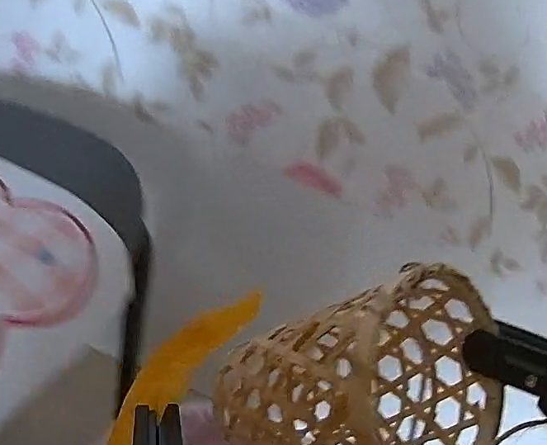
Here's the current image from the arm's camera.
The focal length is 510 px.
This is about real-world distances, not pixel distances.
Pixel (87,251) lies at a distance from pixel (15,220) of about 1.8 in.
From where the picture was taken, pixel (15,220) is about 10.3 in away.
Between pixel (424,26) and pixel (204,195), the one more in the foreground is pixel (424,26).
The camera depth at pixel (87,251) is 10.6 in.
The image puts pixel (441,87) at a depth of 22.0 in.
